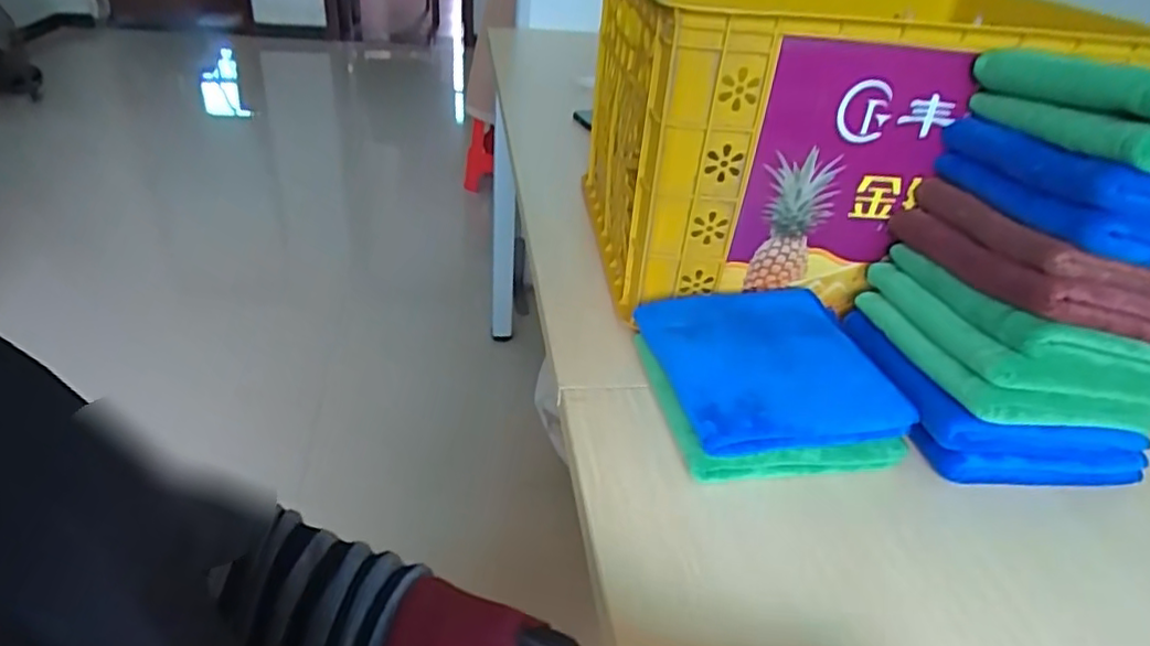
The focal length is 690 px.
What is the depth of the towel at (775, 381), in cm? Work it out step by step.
Opposite edges: (634, 313), (916, 421)
Actual size ≈ 24.1 cm
Size in the image = √((916 - 634)² + (421 - 313)²) = 302 px
Depth = focal length · actual size / size in the image = 690 · 24.1 / 302 = 55.1 cm
